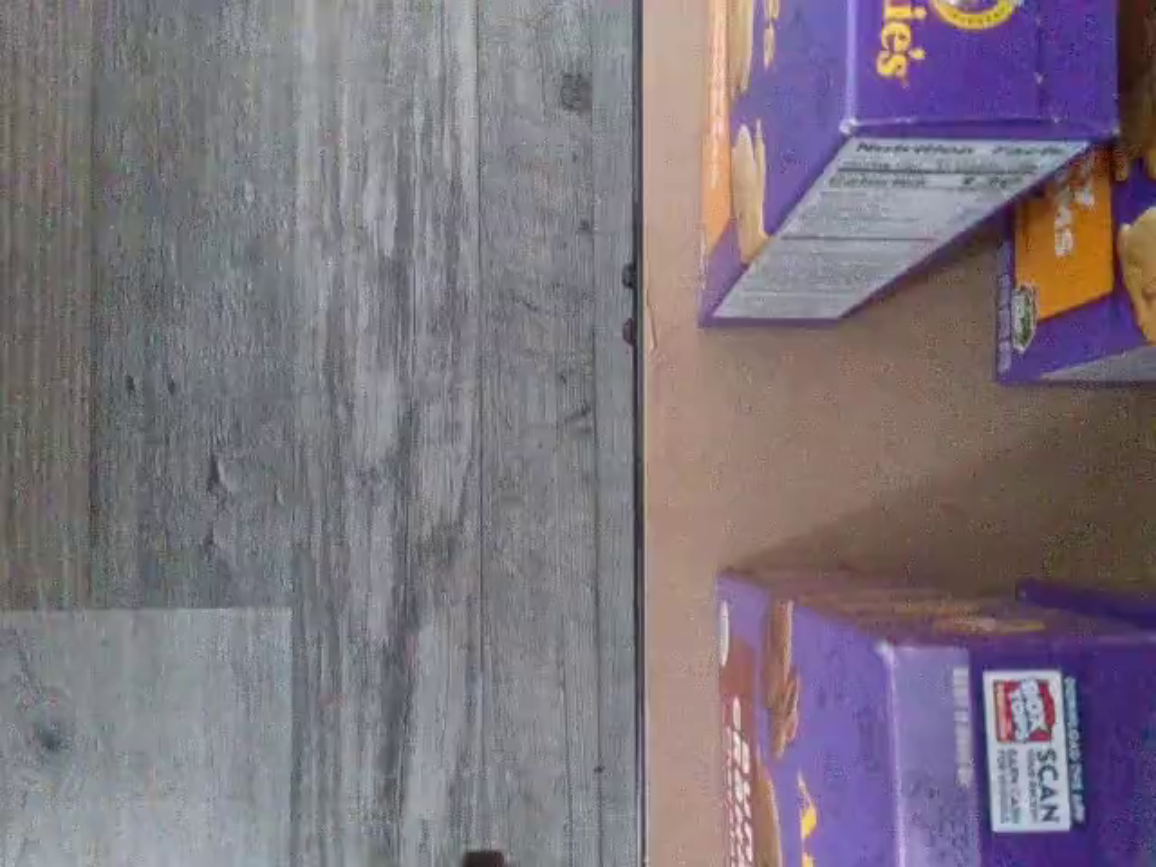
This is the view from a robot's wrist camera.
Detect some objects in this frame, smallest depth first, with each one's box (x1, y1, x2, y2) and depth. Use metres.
1. purple cracker box: [717, 574, 1156, 867], 0.184 m
2. purple cracker box: [701, 0, 1118, 325], 0.187 m
3. purple cracker box: [997, 148, 1156, 385], 0.319 m

